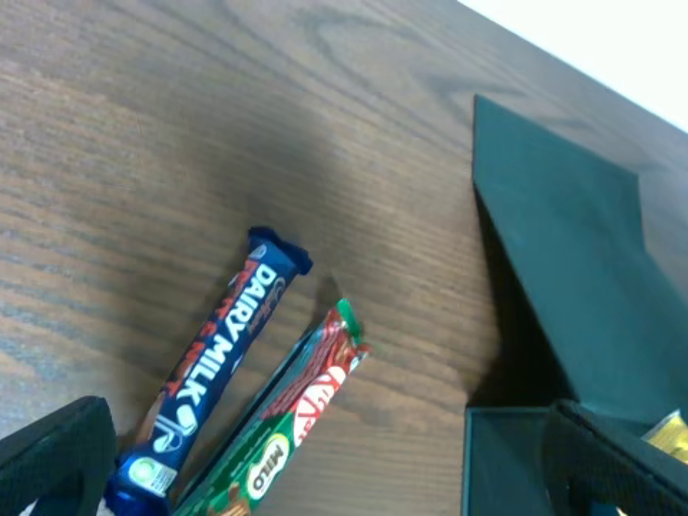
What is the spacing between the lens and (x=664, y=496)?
6.4cm

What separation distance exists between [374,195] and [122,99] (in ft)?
0.522

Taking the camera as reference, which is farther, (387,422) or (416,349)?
(416,349)

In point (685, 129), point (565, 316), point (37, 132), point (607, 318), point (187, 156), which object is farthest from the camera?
point (685, 129)

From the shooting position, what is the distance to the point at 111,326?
21.3cm

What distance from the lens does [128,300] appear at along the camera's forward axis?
22.0cm

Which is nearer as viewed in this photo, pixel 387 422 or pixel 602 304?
pixel 387 422

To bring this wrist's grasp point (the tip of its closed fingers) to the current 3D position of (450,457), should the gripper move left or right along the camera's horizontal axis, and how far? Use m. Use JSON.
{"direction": "right", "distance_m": 0.069}

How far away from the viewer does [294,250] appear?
0.813ft

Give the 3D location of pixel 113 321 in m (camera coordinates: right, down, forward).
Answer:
(-0.109, 0.030, 0.214)

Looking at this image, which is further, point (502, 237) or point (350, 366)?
point (502, 237)

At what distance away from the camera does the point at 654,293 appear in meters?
0.369

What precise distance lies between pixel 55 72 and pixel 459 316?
0.902 ft

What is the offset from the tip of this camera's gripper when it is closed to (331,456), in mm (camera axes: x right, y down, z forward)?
(-1, 72, 152)

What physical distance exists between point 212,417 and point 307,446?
0.053m

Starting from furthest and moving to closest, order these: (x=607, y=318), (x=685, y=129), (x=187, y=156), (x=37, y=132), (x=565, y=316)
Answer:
1. (x=685, y=129)
2. (x=607, y=318)
3. (x=565, y=316)
4. (x=187, y=156)
5. (x=37, y=132)

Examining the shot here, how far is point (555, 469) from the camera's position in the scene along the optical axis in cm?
9.1

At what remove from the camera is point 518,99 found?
0.409 meters

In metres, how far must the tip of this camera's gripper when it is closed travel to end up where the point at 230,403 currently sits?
0.149

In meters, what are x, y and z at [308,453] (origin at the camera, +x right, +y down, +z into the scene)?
(-0.019, 0.102, 0.242)

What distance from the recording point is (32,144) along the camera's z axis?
0.711ft

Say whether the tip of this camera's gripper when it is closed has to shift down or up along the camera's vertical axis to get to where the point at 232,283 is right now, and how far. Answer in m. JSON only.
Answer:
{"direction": "up", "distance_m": 0.021}

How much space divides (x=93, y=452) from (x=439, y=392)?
235 mm

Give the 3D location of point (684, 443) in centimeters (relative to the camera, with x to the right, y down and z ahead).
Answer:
(16.6, 9.1, 23.3)

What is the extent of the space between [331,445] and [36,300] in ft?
0.531

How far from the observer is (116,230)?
22.5 cm

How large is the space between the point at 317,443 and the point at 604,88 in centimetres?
45.6
